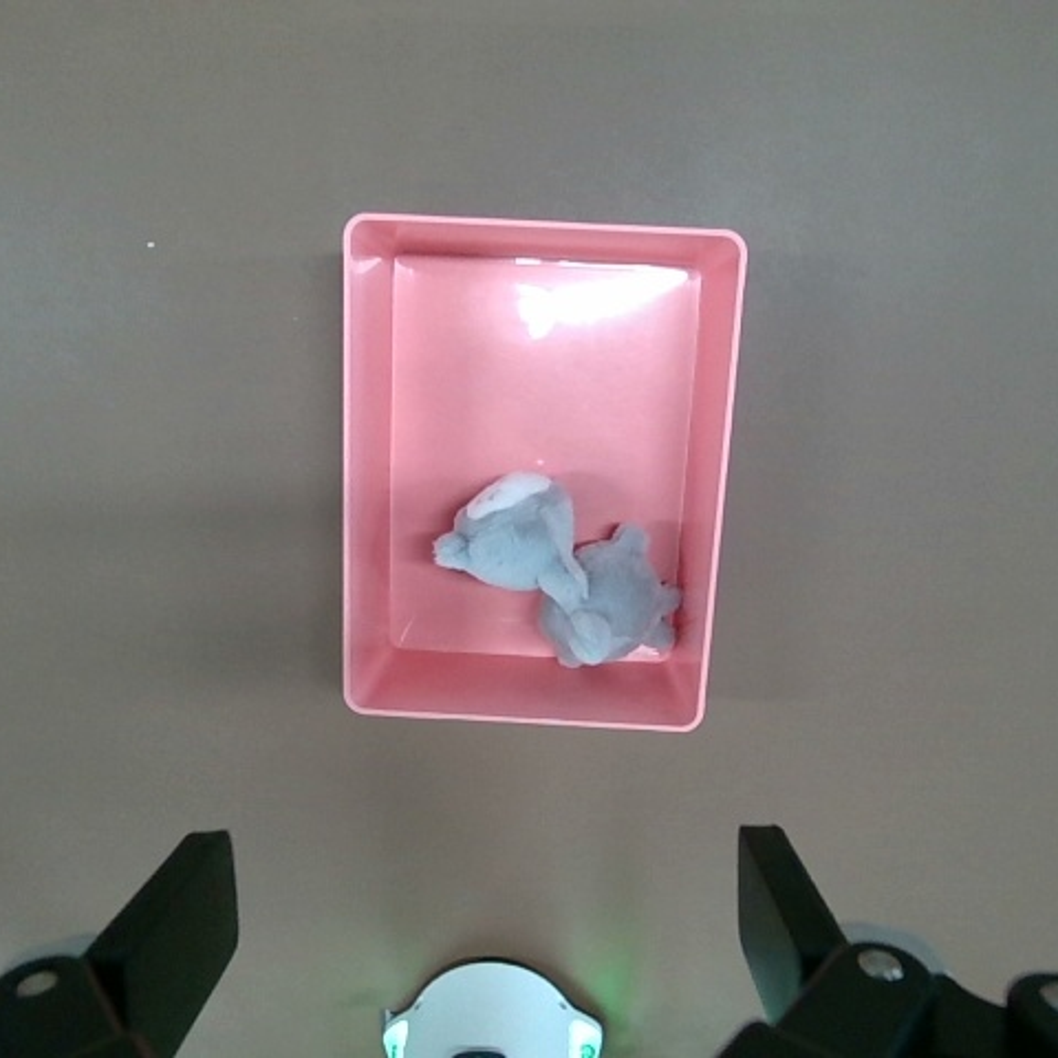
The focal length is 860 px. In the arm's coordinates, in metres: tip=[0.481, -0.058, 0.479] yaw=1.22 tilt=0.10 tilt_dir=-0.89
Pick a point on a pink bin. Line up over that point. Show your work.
Pink bin: pixel (541, 234)
Going straight down, the gripper lands at: (553, 490)
Gap right in the image ≈ -0.005 m
Gap up in the image ≈ 0.165 m
Image right, in the arm's axes = (cos(yaw), sin(yaw)) = (cos(1.22), sin(1.22)) = (0.344, 0.939)
Image up, in the arm's axes = (-sin(yaw), cos(yaw)) = (-0.939, 0.344)
Move = gap right × image right + gap up × image up = -0.005 × (0.344, 0.939) + 0.165 × (-0.939, 0.344) = (-0.157, 0.052) m
New position = tip + move = (0.481, -0.058) + (-0.157, 0.052) = (0.324, -0.006) m
Length of the move = √((-0.157)² + 0.052²) = 0.165 m
Lined up already (within 0.02 m)? 0.165 ≥ 0.02, so no
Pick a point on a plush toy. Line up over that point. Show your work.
Plush toy: pixel (563, 569)
Going straight down, the gripper lands at: (553, 490)
Gap right in the image ≈ 0.007 m
Gap up in the image ≈ -0.050 m
Image right, in the arm's axes = (cos(yaw), sin(yaw)) = (cos(1.22), sin(1.22)) = (0.344, 0.939)
Image up, in the arm's axes = (-sin(yaw), cos(yaw)) = (-0.939, 0.344)
Move = gap right × image right + gap up × image up = 0.007 × (0.344, 0.939) + (-0.050) × (-0.939, 0.344) = (0.049, -0.011) m
New position = tip + move = (0.481, -0.058) + (0.049, -0.011) = (0.530, -0.069) m
Length of the move = √(0.049² + (-0.011)²) = 0.050 m
Lined up already (within 0.02 m)? 0.050 ≥ 0.02, so no
